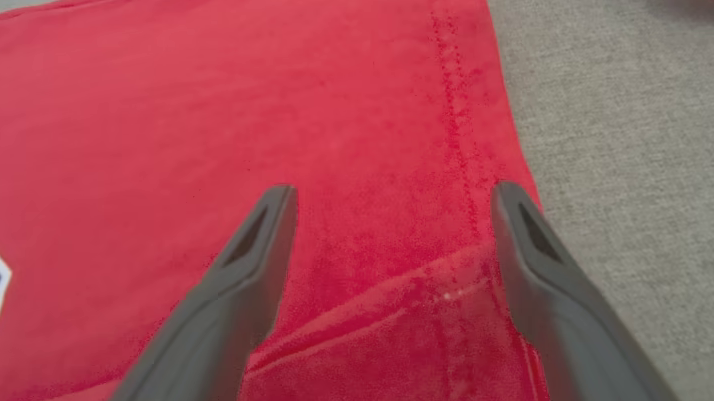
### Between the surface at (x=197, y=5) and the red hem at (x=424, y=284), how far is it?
Roughly 168 mm

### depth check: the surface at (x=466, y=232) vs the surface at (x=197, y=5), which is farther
The surface at (x=197, y=5)

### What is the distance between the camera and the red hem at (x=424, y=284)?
Roughly 118 mm

